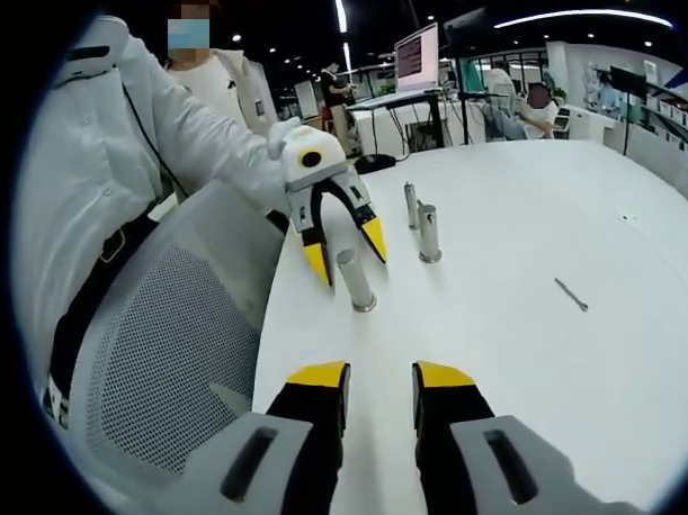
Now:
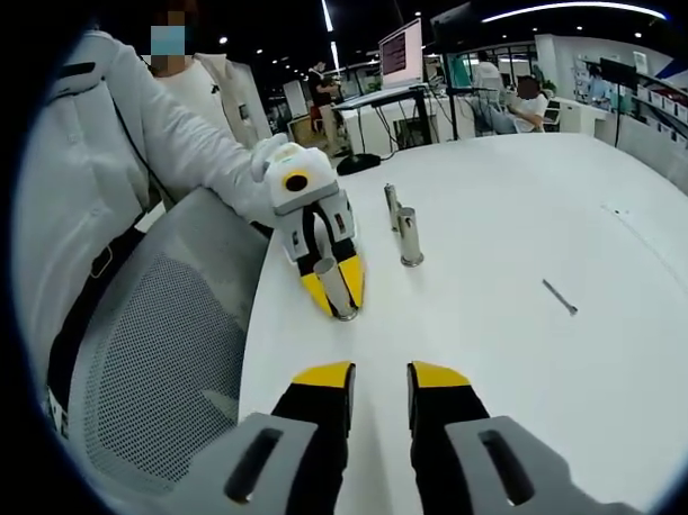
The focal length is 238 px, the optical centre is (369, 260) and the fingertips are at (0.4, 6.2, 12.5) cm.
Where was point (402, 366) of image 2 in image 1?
[408, 365]
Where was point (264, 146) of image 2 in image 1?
[279, 129]
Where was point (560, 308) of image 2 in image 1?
[571, 307]
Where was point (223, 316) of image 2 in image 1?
[234, 310]
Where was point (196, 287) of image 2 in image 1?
[208, 279]
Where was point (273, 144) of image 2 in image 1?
[288, 127]
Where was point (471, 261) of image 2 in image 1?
[486, 260]
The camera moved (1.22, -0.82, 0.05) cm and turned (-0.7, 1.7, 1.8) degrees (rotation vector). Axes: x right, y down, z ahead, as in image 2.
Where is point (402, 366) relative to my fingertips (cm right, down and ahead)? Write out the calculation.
Same point in image 1: (408, 365)
Lens distortion: too large to triangulate
Estimated depth: about 17.9 cm
Right of the camera: about 2.7 cm
Down from the camera: about 8.6 cm
Offset = (right, down, depth) - fingertips = (2.7, 8.6, 17.9) - (0.4, 6.2, 12.5) = (2.3, 2.4, 5.4) cm
Between the fingers? no
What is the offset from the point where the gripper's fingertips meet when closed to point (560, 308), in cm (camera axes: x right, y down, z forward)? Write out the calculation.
Same point in image 1: (571, 307)
Lens distortion: too large to triangulate
Estimated depth: about 17.0 cm
Right of the camera: about 18.2 cm
Down from the camera: about 4.6 cm
Offset = (right, down, depth) - fingertips = (18.2, 4.6, 17.0) - (0.4, 6.2, 12.5) = (17.8, -1.6, 4.5) cm
Between the fingers? no
